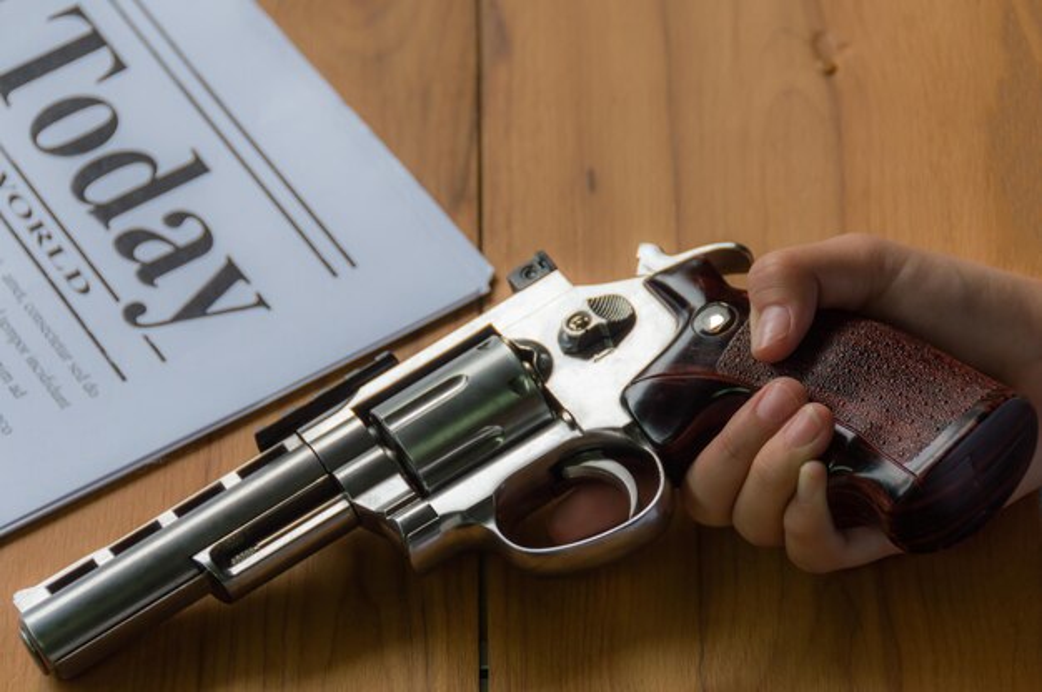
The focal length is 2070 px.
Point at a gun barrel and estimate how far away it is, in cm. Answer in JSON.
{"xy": [185, 558], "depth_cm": 56.4}
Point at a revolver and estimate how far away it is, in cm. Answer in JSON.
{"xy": [548, 443], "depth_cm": 57.1}
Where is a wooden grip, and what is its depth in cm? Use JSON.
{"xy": [874, 398], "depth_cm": 53.1}
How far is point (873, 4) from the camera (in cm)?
70.3
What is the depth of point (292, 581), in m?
0.600
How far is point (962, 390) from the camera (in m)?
0.523
